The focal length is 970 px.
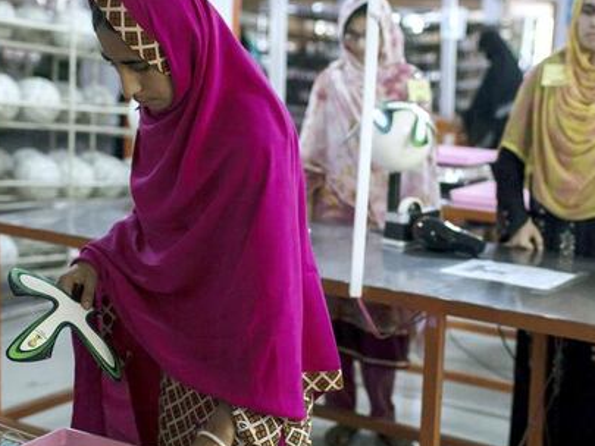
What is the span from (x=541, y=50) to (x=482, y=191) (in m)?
6.16

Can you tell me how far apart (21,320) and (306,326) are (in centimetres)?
352

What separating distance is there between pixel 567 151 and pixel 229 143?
1.57m

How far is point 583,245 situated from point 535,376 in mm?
436

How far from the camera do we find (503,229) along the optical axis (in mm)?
2876

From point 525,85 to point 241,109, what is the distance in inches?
63.2

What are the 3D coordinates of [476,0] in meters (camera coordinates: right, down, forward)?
(2.62, -3.25, 14.07)

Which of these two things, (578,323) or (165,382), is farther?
(578,323)

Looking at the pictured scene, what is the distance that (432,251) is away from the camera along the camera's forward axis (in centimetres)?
274

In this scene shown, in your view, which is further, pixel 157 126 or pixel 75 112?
pixel 75 112

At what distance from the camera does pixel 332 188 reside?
10.7 feet

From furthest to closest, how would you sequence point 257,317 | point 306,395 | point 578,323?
point 578,323
point 306,395
point 257,317

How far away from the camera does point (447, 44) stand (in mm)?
11223

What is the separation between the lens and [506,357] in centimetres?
457

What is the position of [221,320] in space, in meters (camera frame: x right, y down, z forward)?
(-0.11, 0.14, 1.40)

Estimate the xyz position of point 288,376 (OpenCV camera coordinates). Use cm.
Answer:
(-1, 22, 137)

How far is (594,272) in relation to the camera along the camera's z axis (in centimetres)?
254

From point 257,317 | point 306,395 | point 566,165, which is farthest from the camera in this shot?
point 566,165

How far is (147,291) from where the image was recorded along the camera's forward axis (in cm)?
155

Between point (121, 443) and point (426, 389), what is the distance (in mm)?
1103

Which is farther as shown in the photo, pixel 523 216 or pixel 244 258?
pixel 523 216

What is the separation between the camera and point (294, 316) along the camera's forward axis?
1.37m

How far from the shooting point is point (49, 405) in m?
3.33
